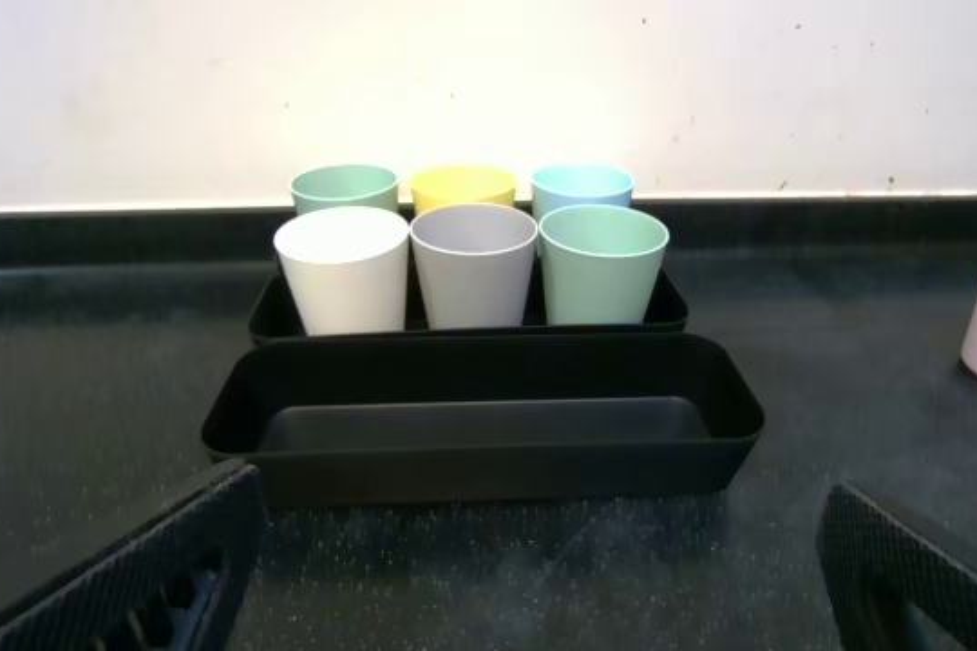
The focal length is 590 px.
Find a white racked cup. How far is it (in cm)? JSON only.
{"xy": [339, 245], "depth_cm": 35.6}
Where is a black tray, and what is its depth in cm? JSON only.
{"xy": [380, 418], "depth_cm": 33.3}
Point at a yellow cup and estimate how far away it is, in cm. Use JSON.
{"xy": [456, 183], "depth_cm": 43.0}
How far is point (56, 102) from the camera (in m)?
0.42
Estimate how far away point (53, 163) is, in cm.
43.7
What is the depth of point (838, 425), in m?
0.34
